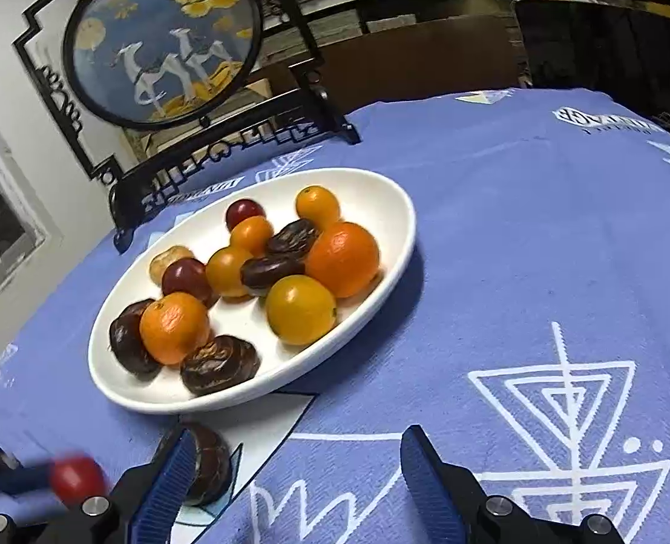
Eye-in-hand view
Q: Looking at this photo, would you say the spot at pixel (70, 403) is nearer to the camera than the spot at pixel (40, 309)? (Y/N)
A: Y
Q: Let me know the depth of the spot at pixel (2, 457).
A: 115 millimeters
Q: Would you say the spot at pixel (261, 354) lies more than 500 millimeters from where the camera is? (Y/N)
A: N
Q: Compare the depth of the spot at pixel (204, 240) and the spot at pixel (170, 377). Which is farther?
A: the spot at pixel (204, 240)
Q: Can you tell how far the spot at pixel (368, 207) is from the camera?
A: 281 millimeters
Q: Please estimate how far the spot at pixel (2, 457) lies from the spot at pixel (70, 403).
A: 131 millimeters
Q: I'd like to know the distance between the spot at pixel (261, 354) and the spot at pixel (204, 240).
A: 179 millimeters
